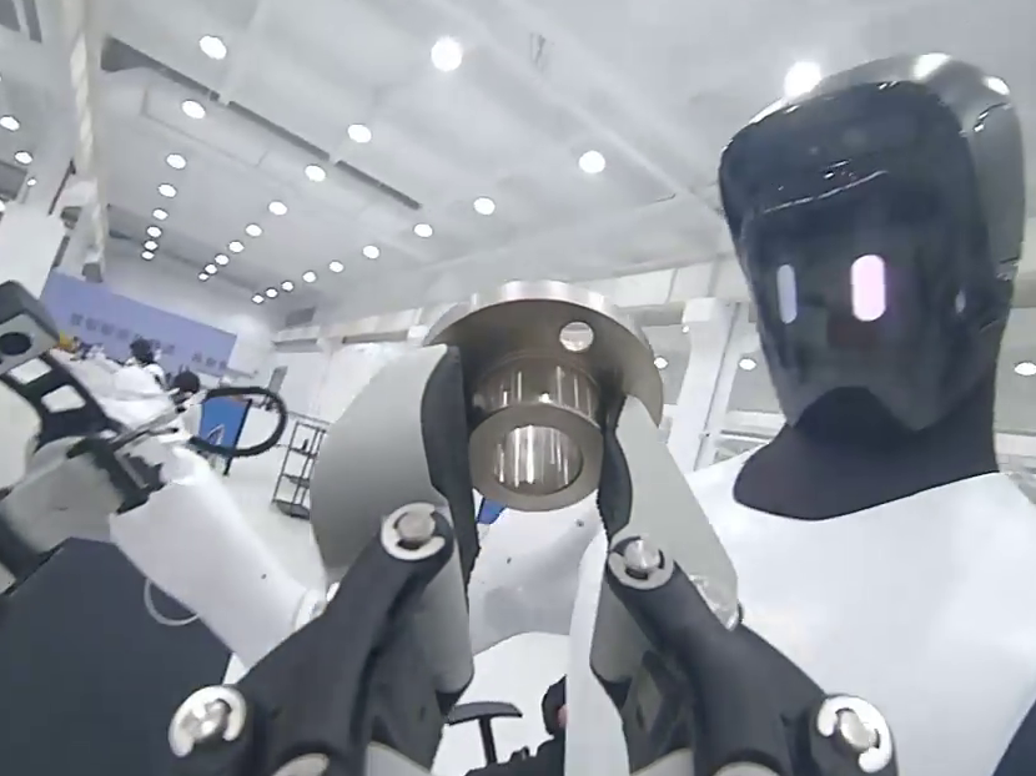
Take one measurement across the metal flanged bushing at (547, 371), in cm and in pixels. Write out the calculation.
Actual span ~ 5.2 cm
Edge pixels: (518, 282), (587, 494)
Span in the image = sqrt((587 - 518)**2 + (494 - 282)**2) = 223 px
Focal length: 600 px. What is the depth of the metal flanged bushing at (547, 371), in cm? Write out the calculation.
Distance from the camera = focal length * actual span / span in the image = 600 * 5.2 / 223 = 14.0 cm
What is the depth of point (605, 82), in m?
4.913
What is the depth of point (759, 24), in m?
4.066
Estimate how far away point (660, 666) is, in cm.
8.1
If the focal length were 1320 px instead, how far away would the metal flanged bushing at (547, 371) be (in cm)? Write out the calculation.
Distance from the camera = focal length * actual span / span in the image = 1320 * 5.2 / 223 = 30.8 cm
